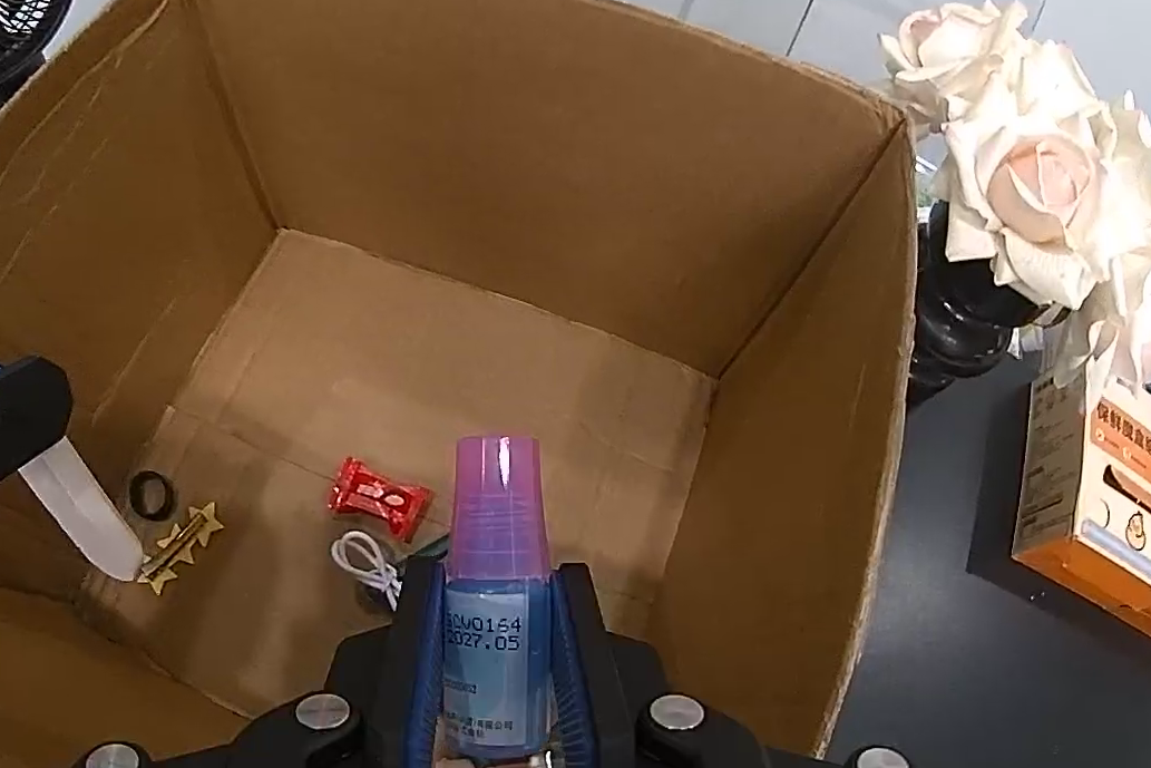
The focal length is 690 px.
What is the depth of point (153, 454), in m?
0.346
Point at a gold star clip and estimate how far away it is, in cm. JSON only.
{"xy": [181, 554], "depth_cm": 32.4}
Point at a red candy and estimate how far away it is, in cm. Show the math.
Pixel: (380, 496)
Opposite edges: (334, 481), (422, 519)
Size in pixels = √((422 − 334)² + (519 − 481)²) = 96 px
Real size ≈ 4.8 cm
Depth = focal length × real size ÷ size in pixels = 690 × 4.8 ÷ 96 = 34.5 cm
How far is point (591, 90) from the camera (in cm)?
22.7
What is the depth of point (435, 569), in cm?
11.5
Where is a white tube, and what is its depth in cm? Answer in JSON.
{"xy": [88, 521], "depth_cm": 13.8}
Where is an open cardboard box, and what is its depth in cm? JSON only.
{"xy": [487, 123], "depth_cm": 26.4}
